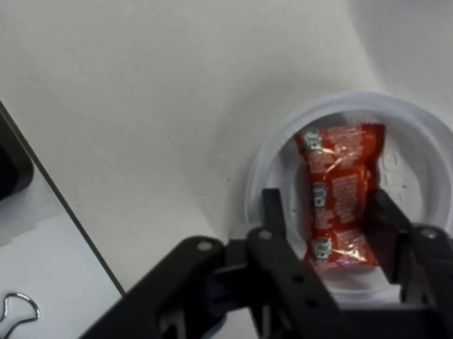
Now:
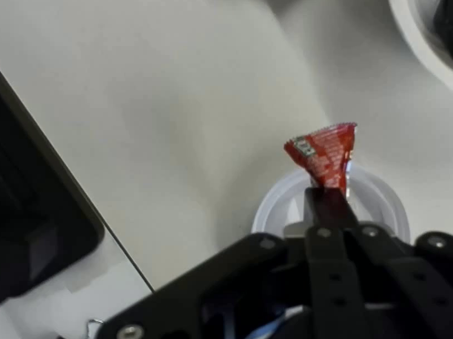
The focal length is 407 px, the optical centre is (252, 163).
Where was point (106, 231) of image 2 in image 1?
[37, 171]
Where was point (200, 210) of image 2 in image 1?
[175, 150]
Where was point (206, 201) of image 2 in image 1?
[184, 138]
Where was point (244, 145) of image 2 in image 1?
[243, 62]
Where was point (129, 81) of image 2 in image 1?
out of view
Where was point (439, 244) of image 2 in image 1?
on the gripper
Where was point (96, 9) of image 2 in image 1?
out of view
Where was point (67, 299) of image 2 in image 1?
out of view
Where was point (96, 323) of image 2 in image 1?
[18, 299]
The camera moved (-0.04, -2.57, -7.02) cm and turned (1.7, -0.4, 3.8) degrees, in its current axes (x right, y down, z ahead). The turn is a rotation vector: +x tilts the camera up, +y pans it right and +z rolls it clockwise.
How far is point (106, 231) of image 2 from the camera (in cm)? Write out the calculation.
Same point in image 1: (37, 171)
Lens distortion: small
Corrected for the turn = (37, 171) rotated by (-1.7, 0.4, -3.8) degrees = (42, 197)
Disparity in x = 42 - 106 = -64 px
Pixels from centre = 42 - 252 = -210 px
Depth = (focal length * move right - pixels from centre * move ahead) / disparity = (407 * (-0.04) - (-210) * (-7.02)) / (-64) = (-16.28 - 1474.2) / (-64) = -1490.48 / (-64) = 23.3 cm
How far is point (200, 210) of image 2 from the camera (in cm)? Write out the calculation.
Same point in image 1: (175, 150)
Lens distortion: small
Corrected for the turn = (175, 150) rotated by (-1.7, 0.4, -3.8) degrees = (178, 167)
Disparity in y = 167 - 210 = -43 px
Pixels from centre = 167 - 163 = 4 px
Depth = (focal length * move down - pixels from centre * move ahead) / disparity = (407 * (-2.57) - 4 * (-7.02)) / (-43) = (-1045.99 - (-28.08)) / (-43) = -1017.91 / (-43) = 23.7 cm
